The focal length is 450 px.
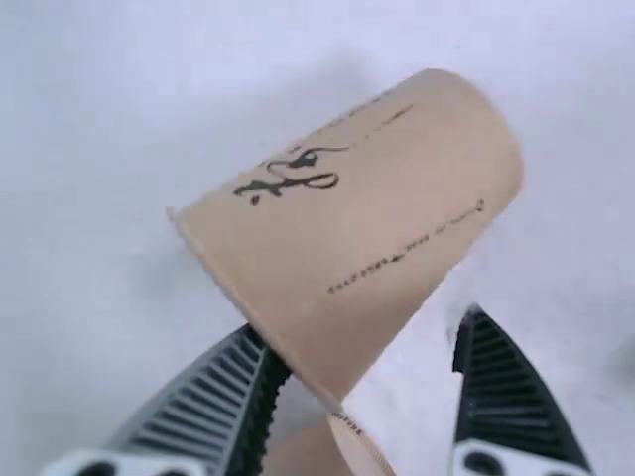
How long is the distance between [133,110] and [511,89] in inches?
5.61

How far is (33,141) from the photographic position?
17.4cm

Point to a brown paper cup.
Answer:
(367, 219)

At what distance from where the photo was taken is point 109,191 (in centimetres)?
17.5

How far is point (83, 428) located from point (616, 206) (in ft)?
0.765

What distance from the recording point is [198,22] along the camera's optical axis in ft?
0.533

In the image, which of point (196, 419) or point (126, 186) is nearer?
point (196, 419)

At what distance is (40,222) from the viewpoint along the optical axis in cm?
17.8

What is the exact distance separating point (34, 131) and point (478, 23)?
0.173m

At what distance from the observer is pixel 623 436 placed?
189 millimetres

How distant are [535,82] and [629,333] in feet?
0.352

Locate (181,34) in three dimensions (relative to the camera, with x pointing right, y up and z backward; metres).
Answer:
(-0.049, 0.074, -0.163)

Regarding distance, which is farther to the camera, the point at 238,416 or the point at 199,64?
the point at 199,64

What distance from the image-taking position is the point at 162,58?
0.542 feet

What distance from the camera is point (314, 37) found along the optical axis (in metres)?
0.165

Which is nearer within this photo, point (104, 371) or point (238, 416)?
point (238, 416)

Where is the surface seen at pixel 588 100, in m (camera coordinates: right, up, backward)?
(0.103, 0.052, -0.169)

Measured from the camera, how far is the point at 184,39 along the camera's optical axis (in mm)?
164
